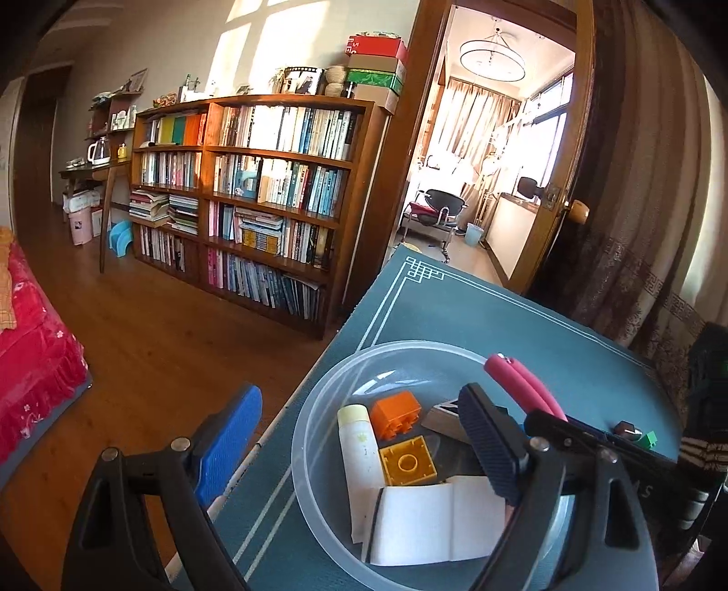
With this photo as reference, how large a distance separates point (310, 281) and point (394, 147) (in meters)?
0.726

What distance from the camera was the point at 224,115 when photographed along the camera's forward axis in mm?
1007

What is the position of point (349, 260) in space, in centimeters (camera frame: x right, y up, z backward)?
(-4.4, 23.2, -128.3)

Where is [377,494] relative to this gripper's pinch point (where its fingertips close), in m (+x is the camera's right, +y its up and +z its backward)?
(0.011, -0.075, -0.010)

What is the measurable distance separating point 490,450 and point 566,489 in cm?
3.1

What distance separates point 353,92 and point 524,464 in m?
1.179

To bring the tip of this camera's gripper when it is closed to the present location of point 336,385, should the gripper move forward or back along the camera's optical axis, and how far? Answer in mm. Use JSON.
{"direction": "forward", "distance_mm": 75}

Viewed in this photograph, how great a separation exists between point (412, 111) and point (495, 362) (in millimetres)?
1173

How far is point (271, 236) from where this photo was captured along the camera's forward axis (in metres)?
1.252

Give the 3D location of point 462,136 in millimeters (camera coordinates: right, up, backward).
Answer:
(1619, 2722, -3536)

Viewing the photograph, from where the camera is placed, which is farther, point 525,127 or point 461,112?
point 461,112

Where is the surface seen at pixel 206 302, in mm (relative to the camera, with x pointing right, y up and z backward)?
(-842, 44, -1387)

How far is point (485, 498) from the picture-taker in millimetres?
137

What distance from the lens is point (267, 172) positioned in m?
1.101

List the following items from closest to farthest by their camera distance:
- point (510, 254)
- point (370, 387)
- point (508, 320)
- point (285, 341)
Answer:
point (370, 387) → point (508, 320) → point (285, 341) → point (510, 254)

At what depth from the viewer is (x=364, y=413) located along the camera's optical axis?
192 mm

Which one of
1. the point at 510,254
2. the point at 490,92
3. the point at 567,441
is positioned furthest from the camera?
the point at 490,92

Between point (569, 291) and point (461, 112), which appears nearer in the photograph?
point (569, 291)

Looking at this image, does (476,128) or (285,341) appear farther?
(476,128)

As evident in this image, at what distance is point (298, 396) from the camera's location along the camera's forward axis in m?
0.222

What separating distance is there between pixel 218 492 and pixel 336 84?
1241mm

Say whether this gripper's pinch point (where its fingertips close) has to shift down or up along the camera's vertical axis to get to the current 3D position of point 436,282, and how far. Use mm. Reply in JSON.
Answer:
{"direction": "up", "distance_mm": 82}

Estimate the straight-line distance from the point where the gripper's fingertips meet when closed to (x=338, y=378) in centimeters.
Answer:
8.0

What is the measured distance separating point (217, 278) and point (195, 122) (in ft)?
3.004

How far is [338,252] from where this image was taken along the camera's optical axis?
1.157m

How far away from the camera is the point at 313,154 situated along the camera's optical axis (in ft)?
3.349

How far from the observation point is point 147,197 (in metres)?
1.263
